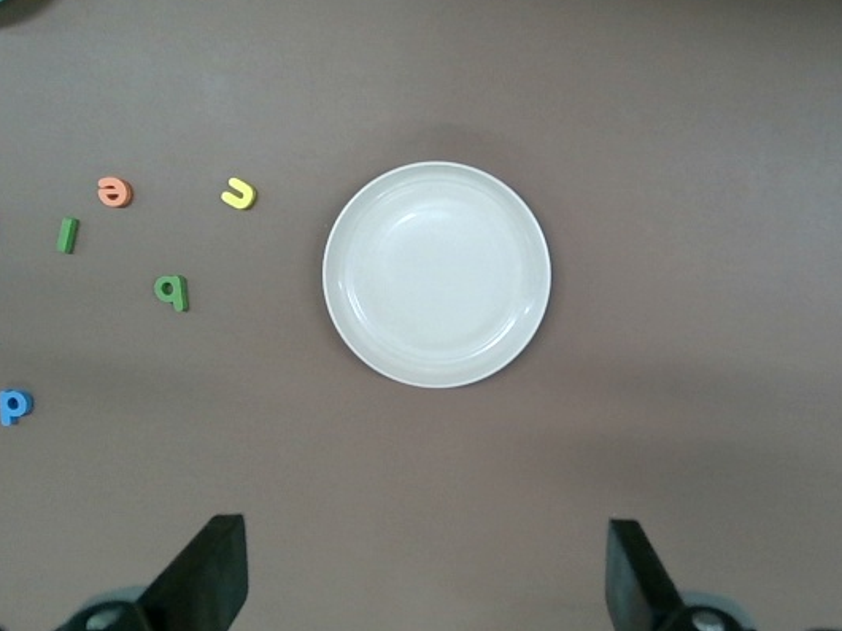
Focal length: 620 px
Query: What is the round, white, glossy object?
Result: A plate
Query: Any idea how wide the item near (439, 275) is? Give it in centimetres. Leave out the unit.
Result: 20.2
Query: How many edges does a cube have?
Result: Twelve edges
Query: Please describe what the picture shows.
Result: The picture shows a white plate on a plain greyish-brown surface, with several small colourful letter-shaped pieces to its left and two dark gripper fingers at the bottom edge.
Query: how far away is the item near (439, 275) from the camera in this shot
Give it in centimetres. Leave out the unit.
Result: 55.5
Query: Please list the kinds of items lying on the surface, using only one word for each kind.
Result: Plate, letters
